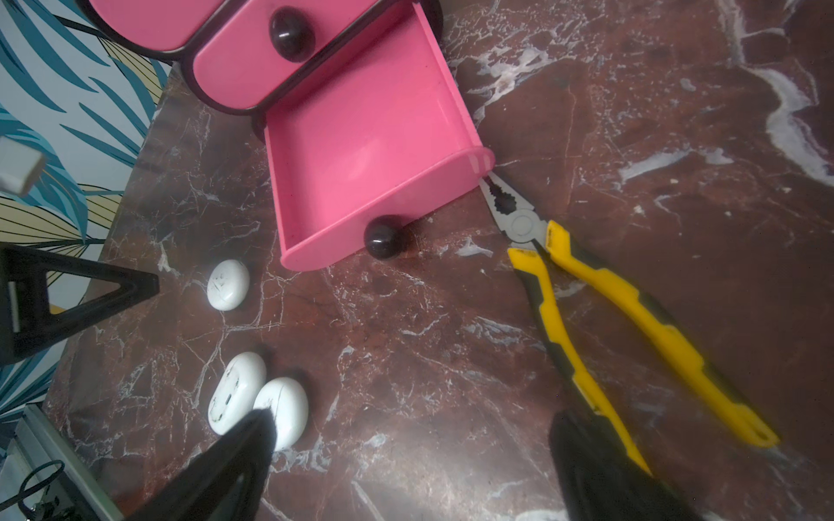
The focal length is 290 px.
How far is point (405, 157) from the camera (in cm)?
24.1
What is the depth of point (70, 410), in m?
0.419
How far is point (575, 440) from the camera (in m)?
0.082
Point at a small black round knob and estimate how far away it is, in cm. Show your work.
Location: (291, 29)
Opposite edges: (272, 41), (312, 27)
Size in the image = √((312 − 272)² + (41 − 27)²) = 42 px
Actual size ≈ 2.9 cm
Depth = focal length × actual size ÷ size in the image = 290 × 2.9 ÷ 42 = 20.0 cm
